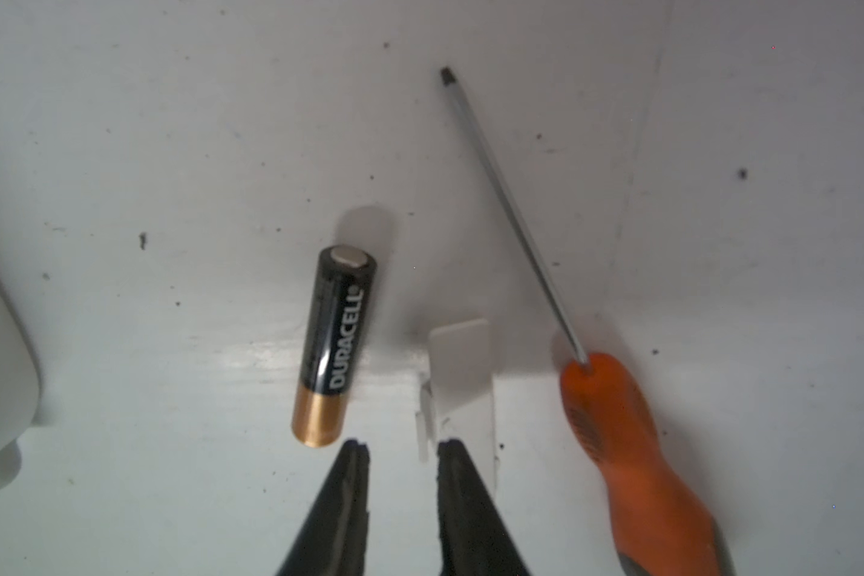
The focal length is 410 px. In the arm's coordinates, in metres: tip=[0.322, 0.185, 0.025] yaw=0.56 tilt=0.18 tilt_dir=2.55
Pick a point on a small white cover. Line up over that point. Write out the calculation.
Small white cover: pixel (464, 380)
Going straight down, the gripper lands at: (403, 391)
Gap right in the image ≈ 0.018 m
Gap up in the image ≈ 0.004 m
Image right, in the arm's axes = (cos(yaw), sin(yaw)) = (cos(0.56), sin(0.56)) = (0.847, 0.531)
Image up, in the arm's axes = (-sin(yaw), cos(yaw)) = (-0.531, 0.847)
Move = gap right × image right + gap up × image up = 0.018 × (0.847, 0.531) + 0.004 × (-0.531, 0.847) = (0.013, 0.013) m
New position = tip + move = (0.322, 0.185) + (0.013, 0.013) = (0.335, 0.198) m
Length of the move = √(0.013² + 0.013²) = 0.018 m
Already lined up (within 0.02 m)? 0.018 < 0.02, so yes
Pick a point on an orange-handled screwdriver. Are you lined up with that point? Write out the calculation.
Orange-handled screwdriver: pixel (627, 435)
Going straight down, the gripper lands at: (403, 391)
Gap right in the image ≈ 0.054 m
Gap up in the image ≈ 0.005 m (measured parallel to the ground, though from here the point appears below the landing spot)
Image right, in the arm's axes = (cos(yaw), sin(yaw)) = (cos(0.56), sin(0.56)) = (0.847, 0.531)
Image up, in the arm's axes = (-sin(yaw), cos(yaw)) = (-0.531, 0.847)
Move = gap right × image right + gap up × image up = 0.054 × (0.847, 0.531) + 0.005 × (-0.531, 0.847) = (0.043, 0.033) m
New position = tip + move = (0.322, 0.185) + (0.043, 0.033) = (0.365, 0.218) m
Length of the move = √(0.043² + 0.033²) = 0.054 m
Lined up (within 0.02 m)? 0.054 ≥ 0.02, so no
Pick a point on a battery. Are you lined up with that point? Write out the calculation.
Battery: pixel (333, 347)
Going straight down, the gripper lands at: (403, 391)
Gap right in the image ≈ -0.016 m
Gap up in the image ≈ 0.022 m
Image right, in the arm's axes = (cos(yaw), sin(yaw)) = (cos(0.56), sin(0.56)) = (0.847, 0.531)
Image up, in the arm's axes = (-sin(yaw), cos(yaw)) = (-0.531, 0.847)
Move = gap right × image right + gap up × image up = -0.016 × (0.847, 0.531) + 0.022 × (-0.531, 0.847) = (-0.025, 0.010) m
New position = tip + move = (0.322, 0.185) + (-0.025, 0.010) = (0.297, 0.195) m
Length of the move = √((-0.025)² + 0.010²) = 0.027 m
Lined up (within 0.02 m)? 0.027 ≥ 0.02, so no
